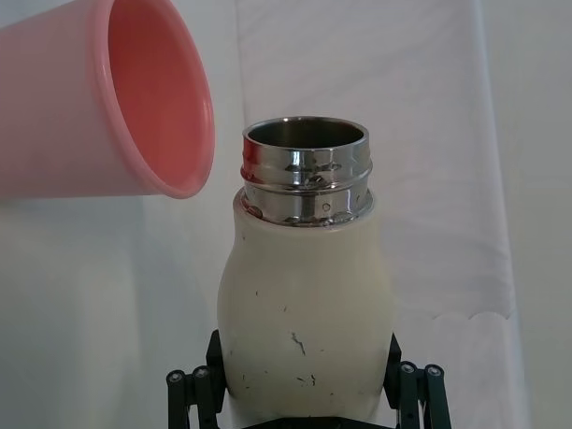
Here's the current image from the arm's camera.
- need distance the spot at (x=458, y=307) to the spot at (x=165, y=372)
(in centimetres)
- 31.5 cm
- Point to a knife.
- I don't see a knife.
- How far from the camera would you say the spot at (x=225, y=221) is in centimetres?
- 37.9 cm
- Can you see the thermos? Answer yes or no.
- Yes
